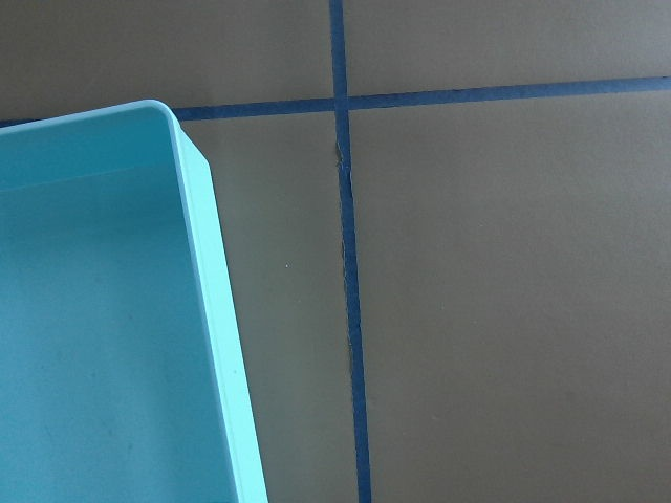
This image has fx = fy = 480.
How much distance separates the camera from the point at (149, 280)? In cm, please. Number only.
36.9

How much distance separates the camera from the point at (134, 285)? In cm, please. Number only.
36.9

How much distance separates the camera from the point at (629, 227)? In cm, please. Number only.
37.0

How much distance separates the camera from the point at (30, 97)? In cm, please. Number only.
37.3

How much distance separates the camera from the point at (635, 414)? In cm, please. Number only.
37.0

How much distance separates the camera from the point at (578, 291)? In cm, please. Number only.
37.0

